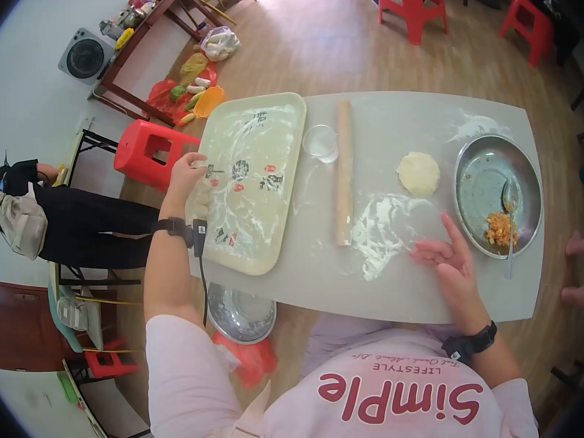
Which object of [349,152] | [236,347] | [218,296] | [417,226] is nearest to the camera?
[417,226]

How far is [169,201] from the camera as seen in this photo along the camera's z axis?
36.7 cm

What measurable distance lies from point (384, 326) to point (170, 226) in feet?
1.541

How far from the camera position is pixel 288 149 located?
0.441 m

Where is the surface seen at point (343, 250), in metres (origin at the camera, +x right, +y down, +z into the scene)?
(0.091, 0.056, 0.387)

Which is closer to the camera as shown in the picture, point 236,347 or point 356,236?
point 356,236

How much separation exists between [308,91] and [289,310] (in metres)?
1.066

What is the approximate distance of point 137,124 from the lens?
858 mm

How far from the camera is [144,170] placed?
88.2cm

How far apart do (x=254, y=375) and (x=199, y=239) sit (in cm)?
78.2

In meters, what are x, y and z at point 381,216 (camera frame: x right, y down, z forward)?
(0.153, -0.003, 0.361)

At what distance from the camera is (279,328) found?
89.3cm

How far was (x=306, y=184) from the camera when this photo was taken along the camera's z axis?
1.382 ft

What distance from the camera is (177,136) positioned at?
3.299ft

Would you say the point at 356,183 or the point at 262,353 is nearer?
the point at 356,183

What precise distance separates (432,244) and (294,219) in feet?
0.820

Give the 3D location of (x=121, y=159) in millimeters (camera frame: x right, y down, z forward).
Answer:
(-875, -301, 873)

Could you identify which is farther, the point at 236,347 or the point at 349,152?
the point at 236,347

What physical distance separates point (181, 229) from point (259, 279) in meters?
0.185

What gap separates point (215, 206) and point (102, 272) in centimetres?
172.7

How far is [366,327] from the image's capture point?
0.394 metres

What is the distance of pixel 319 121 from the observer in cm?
40.7

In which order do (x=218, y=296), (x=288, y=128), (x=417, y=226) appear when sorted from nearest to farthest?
(x=417, y=226)
(x=288, y=128)
(x=218, y=296)
